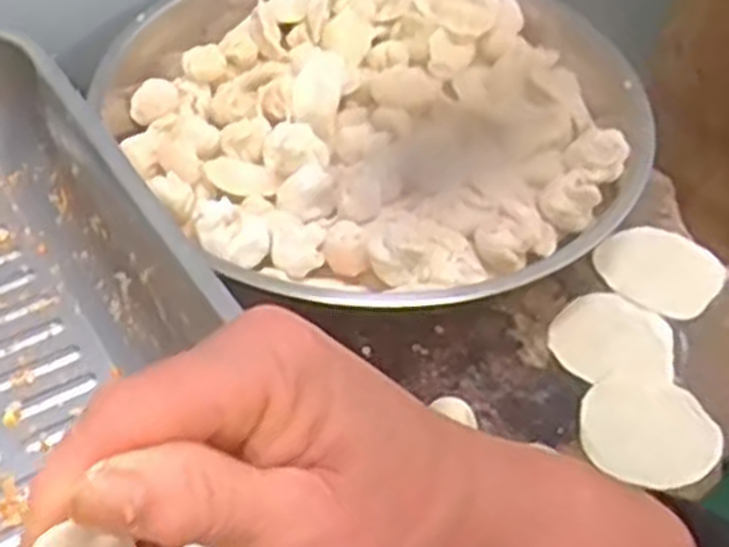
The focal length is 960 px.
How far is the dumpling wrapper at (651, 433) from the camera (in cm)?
39.7
